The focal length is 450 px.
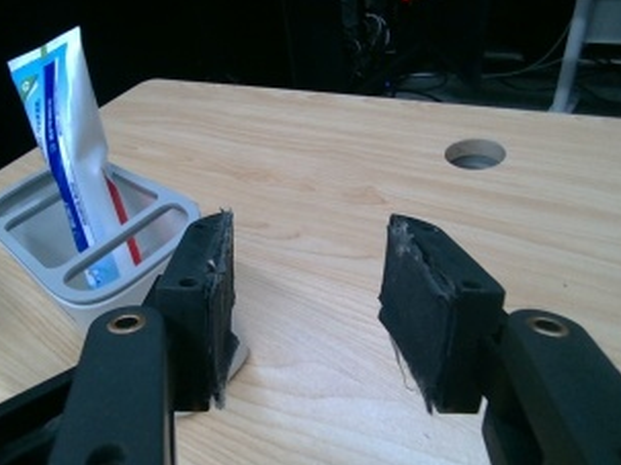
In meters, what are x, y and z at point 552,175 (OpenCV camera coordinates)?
(0.190, -0.045, 0.368)

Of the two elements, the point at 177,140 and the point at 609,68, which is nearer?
the point at 177,140

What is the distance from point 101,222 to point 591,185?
34.6cm

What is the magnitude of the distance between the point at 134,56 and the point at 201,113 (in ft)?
1.965

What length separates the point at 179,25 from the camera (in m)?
1.200

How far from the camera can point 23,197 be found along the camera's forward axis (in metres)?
0.271

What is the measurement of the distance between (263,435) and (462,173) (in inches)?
10.47

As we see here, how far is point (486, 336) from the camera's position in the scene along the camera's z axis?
77 mm

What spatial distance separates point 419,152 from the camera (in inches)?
16.66

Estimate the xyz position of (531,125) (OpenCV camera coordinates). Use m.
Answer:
(0.201, -0.098, 0.425)

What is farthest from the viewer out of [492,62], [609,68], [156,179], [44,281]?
[492,62]

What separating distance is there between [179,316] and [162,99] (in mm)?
631

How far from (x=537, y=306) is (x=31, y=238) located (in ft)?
0.998

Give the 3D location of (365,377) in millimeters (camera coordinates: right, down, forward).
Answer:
(31, 84, 259)

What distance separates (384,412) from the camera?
242mm

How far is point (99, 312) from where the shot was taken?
0.184 meters

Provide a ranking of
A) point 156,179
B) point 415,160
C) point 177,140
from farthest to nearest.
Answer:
point 177,140, point 156,179, point 415,160

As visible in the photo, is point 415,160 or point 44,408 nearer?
point 44,408

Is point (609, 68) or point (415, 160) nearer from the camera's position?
point (415, 160)

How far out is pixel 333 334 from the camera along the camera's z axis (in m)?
0.285

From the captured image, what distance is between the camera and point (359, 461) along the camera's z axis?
0.225m

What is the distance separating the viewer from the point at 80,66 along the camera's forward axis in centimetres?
22.5

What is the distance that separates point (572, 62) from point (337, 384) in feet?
5.030
